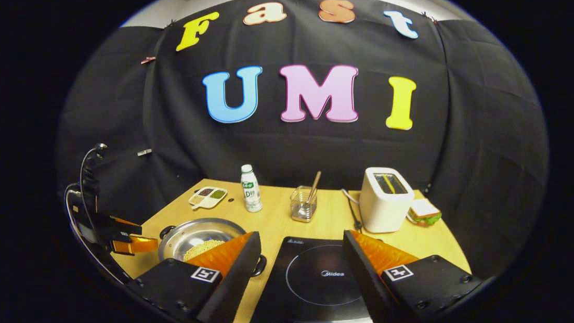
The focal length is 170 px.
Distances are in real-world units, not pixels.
1. What's the distance between the point at [181, 131] and the point at [387, 201]? A rough figure will do.
My estimate is 104 centimetres.
2. Do you have the toaster in sight?
yes
3. From the viewpoint of this shot, is the point at [354, 64] under 100 centimetres away?
yes
4. Locate the pot with one point. If something is missing from the image, reply "N/A".
[196, 232]
5. Point to a sandwich, then give the depth in cm. If something is missing from the image, reply "N/A".
[424, 211], 41 centimetres
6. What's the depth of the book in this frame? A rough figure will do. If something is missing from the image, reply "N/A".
N/A
7. At which pixel can you see the cooktop, and how far away, in cm? If something is missing from the image, reply "N/A".
[311, 275], 29 centimetres
